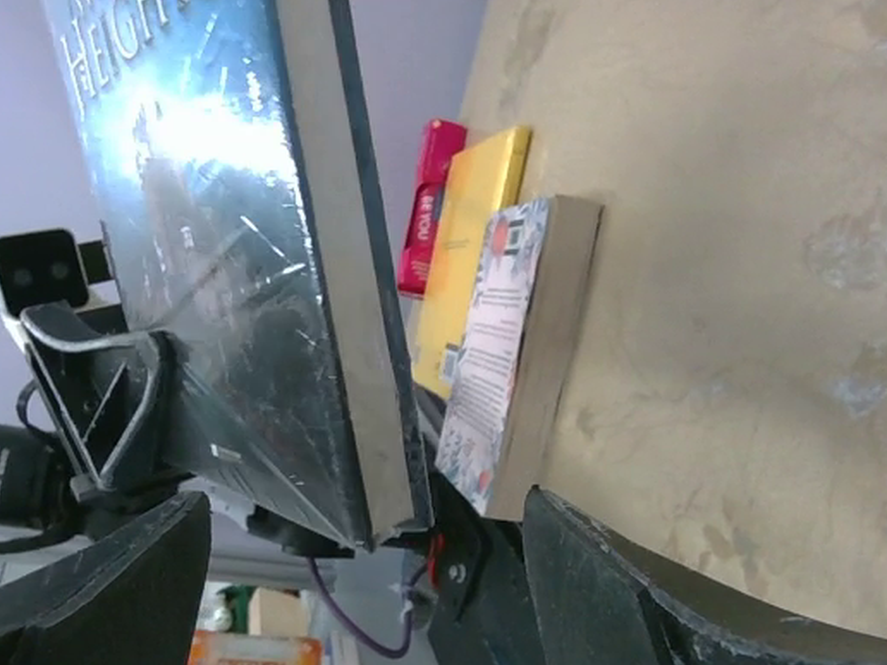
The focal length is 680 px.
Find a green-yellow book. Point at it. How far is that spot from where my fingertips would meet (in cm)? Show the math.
Where the fingertips would meet: pixel (363, 502), depth ≈ 14.9 cm
Green-yellow book: pixel (483, 177), depth ≈ 54.8 cm
Ahead = object depth - fingertip depth = 54.8 - 14.9 = 39.9 cm
Right of the fingertips ≈ 9.4 cm
Down from the fingertips ≈ -21.6 cm
Straight-line distance = √(ahead² + right² + down²) = √(39.9² + 9.4² + (-21.6)²) = 46.3 cm
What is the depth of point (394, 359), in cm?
16.7
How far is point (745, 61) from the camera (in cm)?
29.2
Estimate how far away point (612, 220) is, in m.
0.377
